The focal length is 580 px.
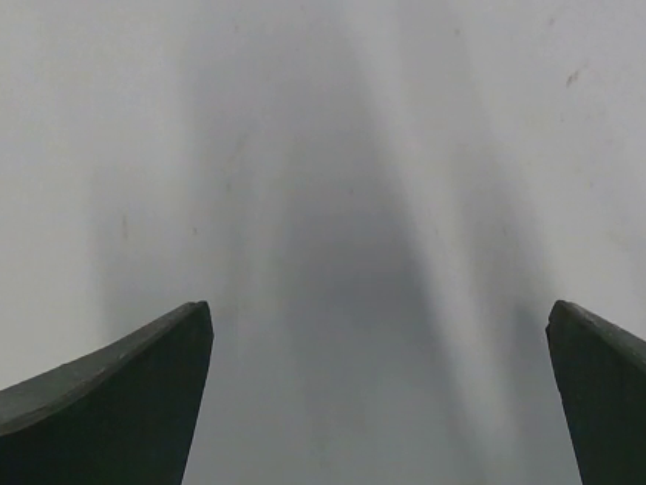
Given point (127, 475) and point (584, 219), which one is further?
point (584, 219)

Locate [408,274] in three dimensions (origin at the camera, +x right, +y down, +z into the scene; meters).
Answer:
(0.028, 0.010, 0.187)

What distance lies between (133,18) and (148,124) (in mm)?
47

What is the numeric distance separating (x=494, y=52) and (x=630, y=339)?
125mm

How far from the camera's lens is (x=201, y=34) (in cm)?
22.6

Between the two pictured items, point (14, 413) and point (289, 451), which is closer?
point (14, 413)

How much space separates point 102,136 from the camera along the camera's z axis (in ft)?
0.736

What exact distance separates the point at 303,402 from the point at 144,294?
6.7 centimetres

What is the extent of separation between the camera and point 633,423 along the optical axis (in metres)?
0.095

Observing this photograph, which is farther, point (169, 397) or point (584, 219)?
point (584, 219)

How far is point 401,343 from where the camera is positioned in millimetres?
182

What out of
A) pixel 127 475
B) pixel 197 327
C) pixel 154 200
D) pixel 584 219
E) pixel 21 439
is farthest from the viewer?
pixel 154 200

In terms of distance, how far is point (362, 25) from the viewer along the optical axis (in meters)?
0.213

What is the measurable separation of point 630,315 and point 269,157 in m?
0.131

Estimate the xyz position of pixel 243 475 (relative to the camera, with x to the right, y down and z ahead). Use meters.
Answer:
(-0.025, 0.073, 0.184)

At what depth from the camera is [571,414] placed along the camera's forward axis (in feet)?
0.420

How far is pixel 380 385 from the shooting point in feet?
0.593

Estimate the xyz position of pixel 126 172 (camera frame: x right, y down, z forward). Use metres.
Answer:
(-0.071, -0.026, 0.218)

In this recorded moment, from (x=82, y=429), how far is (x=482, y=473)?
12.1cm

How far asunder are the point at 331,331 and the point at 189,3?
0.458 ft

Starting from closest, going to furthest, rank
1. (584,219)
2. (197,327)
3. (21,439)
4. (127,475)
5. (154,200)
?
(21,439), (127,475), (197,327), (584,219), (154,200)

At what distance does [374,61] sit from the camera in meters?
0.208

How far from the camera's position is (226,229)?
20.4 centimetres
